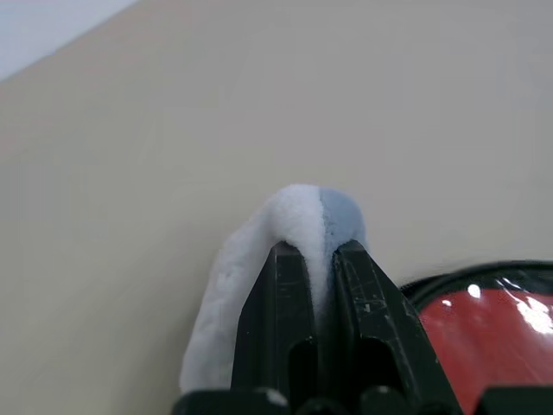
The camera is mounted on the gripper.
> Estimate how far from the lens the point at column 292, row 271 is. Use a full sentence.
The camera depth at the point at column 292, row 271 is 0.074 m.
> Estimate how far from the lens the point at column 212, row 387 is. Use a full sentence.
The camera depth at the point at column 212, row 387 is 0.102 m.
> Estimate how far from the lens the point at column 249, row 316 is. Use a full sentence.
The camera depth at the point at column 249, row 316 is 0.068 m.
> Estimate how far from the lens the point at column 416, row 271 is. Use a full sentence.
The camera depth at the point at column 416, row 271 is 0.172 m.
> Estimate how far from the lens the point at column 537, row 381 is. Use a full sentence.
The camera depth at the point at column 537, row 381 is 0.125 m.
